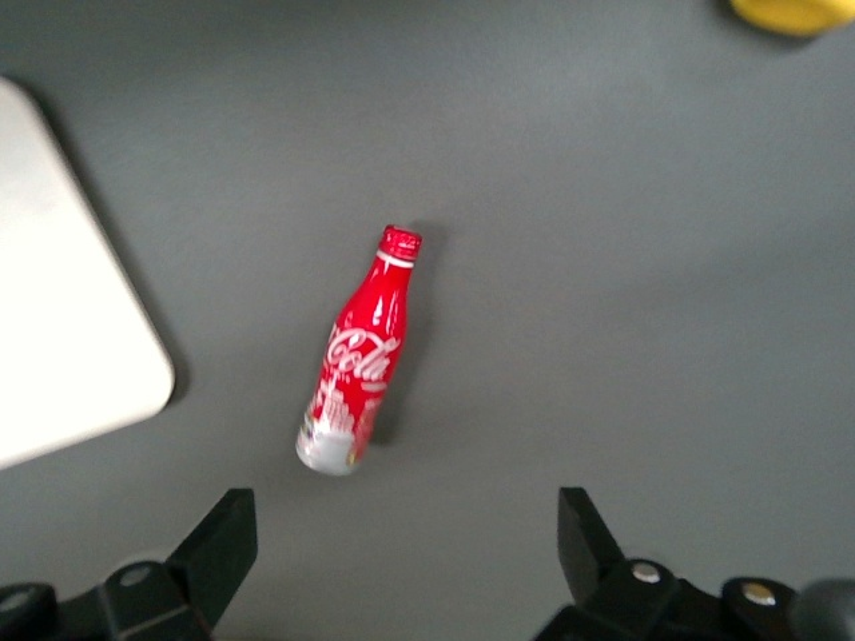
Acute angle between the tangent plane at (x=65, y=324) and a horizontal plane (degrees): 1°
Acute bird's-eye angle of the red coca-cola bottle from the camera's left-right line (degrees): 70°
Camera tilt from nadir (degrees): 16°
